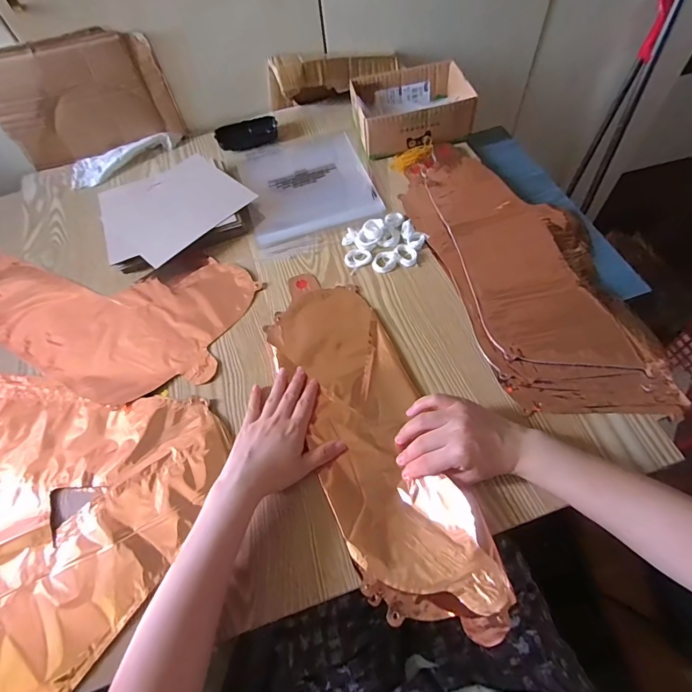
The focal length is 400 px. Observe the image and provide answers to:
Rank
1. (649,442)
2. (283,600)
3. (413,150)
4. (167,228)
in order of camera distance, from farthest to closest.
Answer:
(413,150) > (167,228) > (649,442) > (283,600)

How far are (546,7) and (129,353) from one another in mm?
1014

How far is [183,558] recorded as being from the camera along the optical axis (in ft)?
1.10

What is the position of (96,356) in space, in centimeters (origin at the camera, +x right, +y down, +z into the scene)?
(-33.5, 1.4, 53.8)

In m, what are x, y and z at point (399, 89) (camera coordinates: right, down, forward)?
(0.097, -0.461, 0.719)

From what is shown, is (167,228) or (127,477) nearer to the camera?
(127,477)

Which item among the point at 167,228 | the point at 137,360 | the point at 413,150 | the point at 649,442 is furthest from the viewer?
the point at 413,150

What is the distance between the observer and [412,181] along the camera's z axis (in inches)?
25.08

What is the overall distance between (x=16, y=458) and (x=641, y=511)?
0.65 m

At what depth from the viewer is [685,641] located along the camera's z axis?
22.52 inches

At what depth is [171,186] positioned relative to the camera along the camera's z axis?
2.133 feet

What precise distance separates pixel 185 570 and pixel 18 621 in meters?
0.21

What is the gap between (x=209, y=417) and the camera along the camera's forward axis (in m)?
0.47

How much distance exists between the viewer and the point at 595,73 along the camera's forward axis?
1002mm

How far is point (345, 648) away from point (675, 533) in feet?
1.13

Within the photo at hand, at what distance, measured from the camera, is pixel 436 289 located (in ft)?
1.77

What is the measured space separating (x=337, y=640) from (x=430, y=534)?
186 millimetres

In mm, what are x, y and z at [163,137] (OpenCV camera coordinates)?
(-340, -388, 745)

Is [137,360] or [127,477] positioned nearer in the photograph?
[127,477]

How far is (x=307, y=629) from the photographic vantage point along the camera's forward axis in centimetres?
46.2

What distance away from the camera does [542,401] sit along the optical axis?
45.2 centimetres

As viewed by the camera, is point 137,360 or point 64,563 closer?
point 64,563

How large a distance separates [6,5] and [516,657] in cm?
106.6
